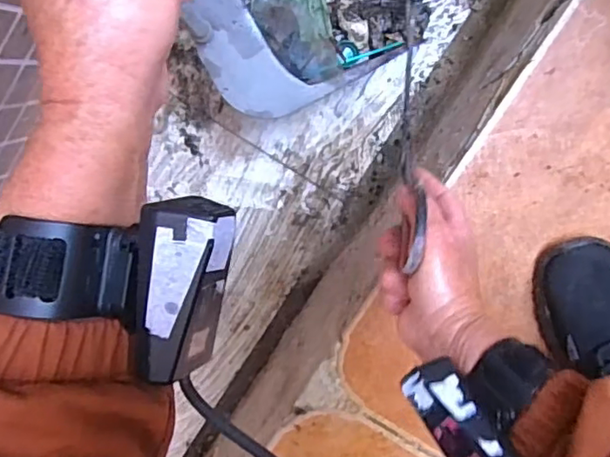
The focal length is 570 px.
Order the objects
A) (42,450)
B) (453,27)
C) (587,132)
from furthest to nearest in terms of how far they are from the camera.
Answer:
(453,27) → (587,132) → (42,450)

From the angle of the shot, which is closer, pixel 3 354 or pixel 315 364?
pixel 3 354

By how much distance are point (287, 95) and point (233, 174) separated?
18.1 cm

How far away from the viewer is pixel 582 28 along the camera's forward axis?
1.600 feet

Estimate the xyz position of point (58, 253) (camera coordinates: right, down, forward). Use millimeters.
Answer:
(-91, 8, 215)

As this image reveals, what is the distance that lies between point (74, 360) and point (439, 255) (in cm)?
25.8

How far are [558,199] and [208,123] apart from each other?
436 millimetres

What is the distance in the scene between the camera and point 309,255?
30.98 inches

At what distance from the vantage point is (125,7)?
0.679 feet

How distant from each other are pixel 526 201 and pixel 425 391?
26.5 cm

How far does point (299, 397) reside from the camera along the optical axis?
594 millimetres

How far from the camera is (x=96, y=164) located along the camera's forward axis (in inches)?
8.56

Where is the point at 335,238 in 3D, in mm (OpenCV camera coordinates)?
(41, 10, 780)

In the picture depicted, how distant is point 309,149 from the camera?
74.6 centimetres

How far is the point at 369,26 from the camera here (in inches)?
26.87

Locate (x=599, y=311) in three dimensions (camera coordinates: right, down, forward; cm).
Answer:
(25.6, 6.9, 50.8)

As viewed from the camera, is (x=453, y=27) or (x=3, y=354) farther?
(x=453, y=27)

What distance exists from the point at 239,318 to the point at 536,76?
504 millimetres

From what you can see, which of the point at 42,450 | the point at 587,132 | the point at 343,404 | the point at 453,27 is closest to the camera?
the point at 42,450

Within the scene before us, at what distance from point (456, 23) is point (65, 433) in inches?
25.50

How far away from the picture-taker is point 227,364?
0.832 m

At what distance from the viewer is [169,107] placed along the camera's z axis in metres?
0.739

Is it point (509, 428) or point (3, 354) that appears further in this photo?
point (509, 428)
